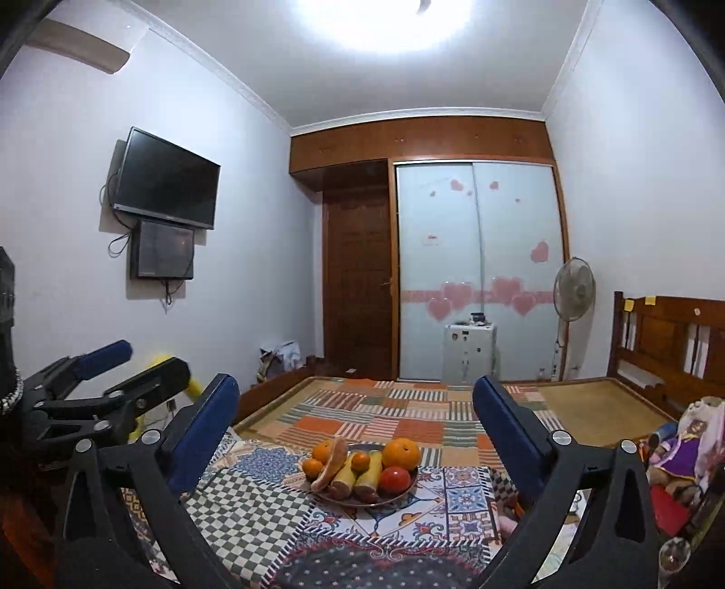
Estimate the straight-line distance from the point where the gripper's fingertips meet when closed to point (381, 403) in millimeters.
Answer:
1200

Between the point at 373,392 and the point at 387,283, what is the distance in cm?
169.9

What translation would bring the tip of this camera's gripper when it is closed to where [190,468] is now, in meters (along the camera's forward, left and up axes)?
(-0.058, 0.058, -0.021)

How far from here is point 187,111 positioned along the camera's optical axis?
1228mm

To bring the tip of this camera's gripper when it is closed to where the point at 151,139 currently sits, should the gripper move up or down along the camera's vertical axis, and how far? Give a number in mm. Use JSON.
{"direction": "up", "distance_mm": 857}

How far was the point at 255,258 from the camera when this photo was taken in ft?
6.981

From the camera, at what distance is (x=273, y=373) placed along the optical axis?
2.096 m

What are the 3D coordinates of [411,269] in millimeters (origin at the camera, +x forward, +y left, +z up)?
(2301, -472, 258)

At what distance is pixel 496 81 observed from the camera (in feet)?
4.941

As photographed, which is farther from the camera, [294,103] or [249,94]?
[294,103]

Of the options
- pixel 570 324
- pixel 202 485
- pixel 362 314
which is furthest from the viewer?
pixel 362 314

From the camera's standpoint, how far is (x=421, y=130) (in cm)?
216.0

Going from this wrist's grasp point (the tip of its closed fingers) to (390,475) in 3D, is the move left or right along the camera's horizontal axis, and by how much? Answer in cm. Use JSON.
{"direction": "right", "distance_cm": 5.5}

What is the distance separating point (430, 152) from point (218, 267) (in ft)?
6.421

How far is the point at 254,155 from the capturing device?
1.995 meters

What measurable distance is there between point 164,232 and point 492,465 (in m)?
1.709

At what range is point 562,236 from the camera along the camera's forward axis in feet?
6.081

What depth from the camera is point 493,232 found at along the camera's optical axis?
2.058 metres

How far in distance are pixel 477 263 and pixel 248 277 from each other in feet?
5.963

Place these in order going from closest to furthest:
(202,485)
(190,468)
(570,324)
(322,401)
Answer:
(190,468) < (202,485) < (322,401) < (570,324)

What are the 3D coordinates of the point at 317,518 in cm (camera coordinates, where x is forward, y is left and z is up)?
(32.2, 5.5, -32.5)

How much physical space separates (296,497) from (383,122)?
2.777m

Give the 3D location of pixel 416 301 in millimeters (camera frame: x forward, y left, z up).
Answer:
(2296, -512, -2)

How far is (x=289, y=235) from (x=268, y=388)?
1.786m

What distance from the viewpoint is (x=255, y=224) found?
82.33 inches

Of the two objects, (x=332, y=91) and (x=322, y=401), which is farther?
(x=332, y=91)
